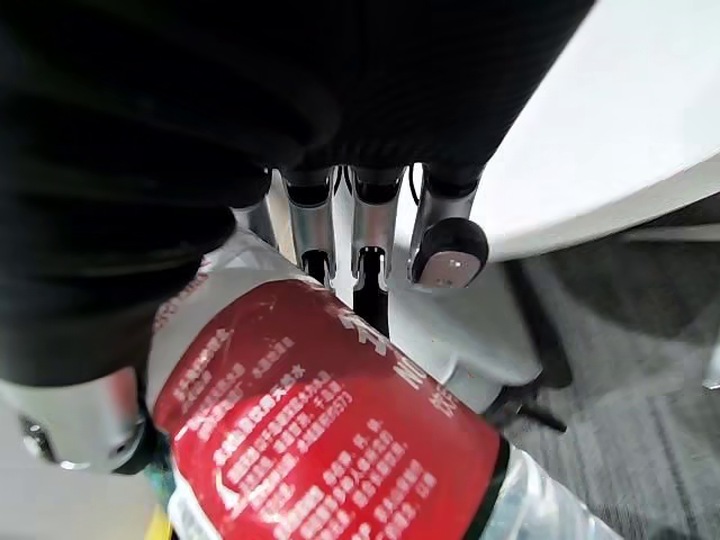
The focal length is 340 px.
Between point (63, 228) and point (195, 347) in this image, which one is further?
point (195, 347)

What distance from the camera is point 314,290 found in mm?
90

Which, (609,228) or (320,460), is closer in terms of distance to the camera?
(320,460)

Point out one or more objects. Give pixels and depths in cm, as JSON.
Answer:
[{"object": "label", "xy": [325, 438], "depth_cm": 6.6}]

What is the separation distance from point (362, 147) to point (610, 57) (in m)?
0.139

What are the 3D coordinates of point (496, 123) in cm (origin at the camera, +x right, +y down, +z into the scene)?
(2.8, -3.1, 6.5)

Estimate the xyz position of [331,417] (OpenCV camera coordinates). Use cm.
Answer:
(-0.4, 2.7, 6.8)

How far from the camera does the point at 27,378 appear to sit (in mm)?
56

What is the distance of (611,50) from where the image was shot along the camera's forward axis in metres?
0.135

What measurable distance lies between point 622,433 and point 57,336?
0.687 meters

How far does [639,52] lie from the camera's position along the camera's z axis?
12.4 cm

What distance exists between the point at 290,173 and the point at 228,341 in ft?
0.191

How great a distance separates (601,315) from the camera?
1.994 feet

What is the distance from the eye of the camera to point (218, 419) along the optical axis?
0.069 metres

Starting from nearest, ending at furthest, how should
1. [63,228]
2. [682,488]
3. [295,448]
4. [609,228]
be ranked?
1. [63,228]
2. [295,448]
3. [609,228]
4. [682,488]

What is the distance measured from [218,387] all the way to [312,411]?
21 mm

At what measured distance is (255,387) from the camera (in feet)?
0.233

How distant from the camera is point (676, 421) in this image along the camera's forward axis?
465 mm
